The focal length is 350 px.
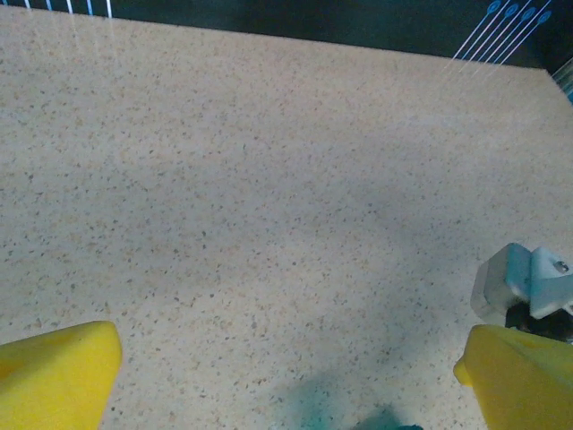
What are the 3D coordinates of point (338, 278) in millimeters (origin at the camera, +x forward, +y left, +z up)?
(305, -46, -56)

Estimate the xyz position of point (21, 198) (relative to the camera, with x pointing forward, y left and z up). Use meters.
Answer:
(0.257, 0.198, 0.012)

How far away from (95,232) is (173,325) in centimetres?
9.2

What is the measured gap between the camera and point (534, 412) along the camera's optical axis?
0.229 feet

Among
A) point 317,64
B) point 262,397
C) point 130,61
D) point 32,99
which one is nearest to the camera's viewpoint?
point 262,397

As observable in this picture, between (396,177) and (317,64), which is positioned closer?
(396,177)

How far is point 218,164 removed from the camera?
325 millimetres

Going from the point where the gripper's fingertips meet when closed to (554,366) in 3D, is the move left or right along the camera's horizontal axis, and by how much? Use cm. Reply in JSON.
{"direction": "right", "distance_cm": 5.2}

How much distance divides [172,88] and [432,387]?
36.5cm

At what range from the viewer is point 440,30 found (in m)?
0.507

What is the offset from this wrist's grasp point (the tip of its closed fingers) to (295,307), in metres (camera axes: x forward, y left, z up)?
(0.187, -0.006, -0.040)

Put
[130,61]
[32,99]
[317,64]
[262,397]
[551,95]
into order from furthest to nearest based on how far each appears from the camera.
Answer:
[551,95]
[317,64]
[130,61]
[32,99]
[262,397]

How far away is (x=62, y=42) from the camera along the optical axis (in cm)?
34.0

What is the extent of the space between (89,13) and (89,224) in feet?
0.822

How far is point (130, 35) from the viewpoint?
1.219 ft

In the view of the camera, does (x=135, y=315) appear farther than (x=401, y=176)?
No

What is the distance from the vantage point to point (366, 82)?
45.7cm

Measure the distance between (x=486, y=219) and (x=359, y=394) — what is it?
259mm

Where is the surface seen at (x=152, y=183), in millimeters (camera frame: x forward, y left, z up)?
(296, 114, 27)

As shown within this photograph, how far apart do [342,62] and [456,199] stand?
230 mm

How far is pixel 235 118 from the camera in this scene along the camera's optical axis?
0.359 meters

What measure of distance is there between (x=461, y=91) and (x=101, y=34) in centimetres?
48.3

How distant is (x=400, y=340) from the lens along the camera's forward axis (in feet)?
0.962

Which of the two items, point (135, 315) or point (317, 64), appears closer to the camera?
point (135, 315)

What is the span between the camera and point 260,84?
39.4cm

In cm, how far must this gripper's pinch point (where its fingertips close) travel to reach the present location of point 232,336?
17.6

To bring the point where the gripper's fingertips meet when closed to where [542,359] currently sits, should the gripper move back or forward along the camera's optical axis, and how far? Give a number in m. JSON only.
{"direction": "back", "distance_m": 0.022}
